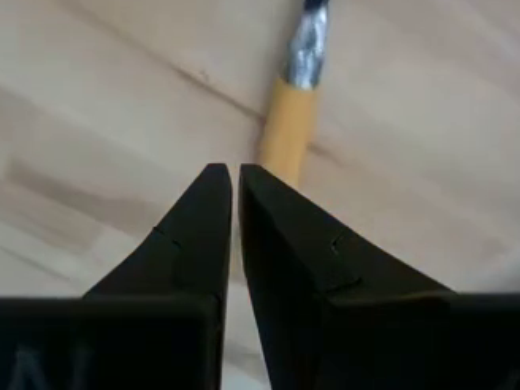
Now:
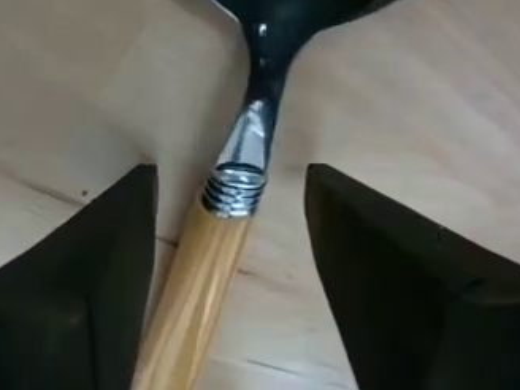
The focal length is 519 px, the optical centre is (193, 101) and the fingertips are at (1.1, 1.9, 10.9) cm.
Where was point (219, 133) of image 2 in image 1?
[290, 32]
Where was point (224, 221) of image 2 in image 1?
[297, 92]
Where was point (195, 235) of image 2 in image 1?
[279, 105]
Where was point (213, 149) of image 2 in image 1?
[289, 48]
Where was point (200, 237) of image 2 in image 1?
[282, 105]
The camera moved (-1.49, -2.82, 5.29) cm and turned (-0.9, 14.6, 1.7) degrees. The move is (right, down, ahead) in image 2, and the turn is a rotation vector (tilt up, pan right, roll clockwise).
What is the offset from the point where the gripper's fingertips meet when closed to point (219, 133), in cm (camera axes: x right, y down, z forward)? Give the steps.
Match in image 1: (290, 32)
Lens distortion: small
Without the rotation = (290, 32) rotated by (0.9, -14.6, -1.7) degrees = (154, 24)
Shift in y = 24 - 133 = -109 px
Pixels from centre = 24 - 101 = -77 px
Depth = (focal length * move down - pixels from centre * move ahead) / shift = (519 * (-2.82) - (-77) * 5.29) / (-109) = (-1463.58 - (-407.33)) / (-109) = -1056.25 / (-109) = 9.7 cm
Right of the camera = (x - centre x) * depth / focal length = (219 - 193) * 9.7 / 519 = 0.5 cm
Down from the camera = (y - centre y) * depth / focal length = (133 - 101) * 9.7 / 519 = 0.6 cm
Offset = (right, down, depth) - fingertips = (0.5, 0.6, 9.7) - (1.1, 1.9, 10.9) = (-0.6, -1.3, -1.2) cm
Between the fingers? maybe
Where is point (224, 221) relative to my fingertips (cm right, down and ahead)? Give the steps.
Match in image 1: (297, 92)
Lens distortion: small
Without the rotation = (297, 92) rotated by (0.9, -14.6, -1.7) degrees = (163, 83)
Shift in y = 83 - 221 = -138 px
Pixels from centre = 83 - 101 = -18 px
Depth = (focal length * move down - pixels from centre * move ahead) / shift = (519 * (-2.82) - (-18) * 5.29) / (-138) = (-1463.58 - (-95.22)) / (-138) = -1368.36 / (-138) = 9.9 cm
Right of the camera = (x - centre x) * depth / focal length = (224 - 193) * 9.9 / 519 = 0.6 cm
Down from the camera = (y - centre y) * depth / focal length = (221 - 101) * 9.9 / 519 = 2.3 cm
Offset = (right, down, depth) - fingertips = (0.6, 2.3, 9.9) - (1.1, 1.9, 10.9) = (-0.5, 0.4, -1.0) cm
Between the fingers? yes
